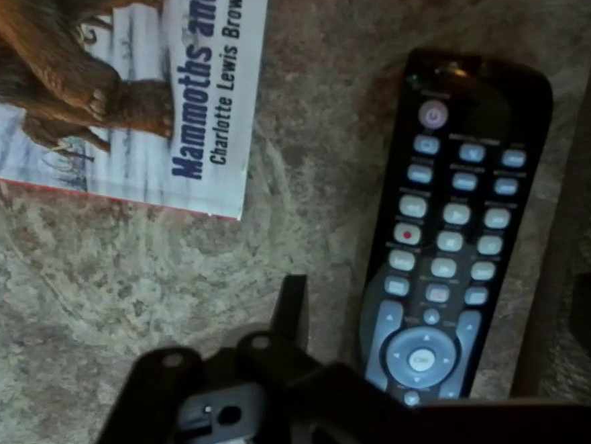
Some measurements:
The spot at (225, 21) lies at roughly 16.3 centimeters from the camera.
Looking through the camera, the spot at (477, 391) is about 21.4 centimeters away.
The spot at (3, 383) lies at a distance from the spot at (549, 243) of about 23.4 centimeters.
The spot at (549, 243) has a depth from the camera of 18.4 centimeters.
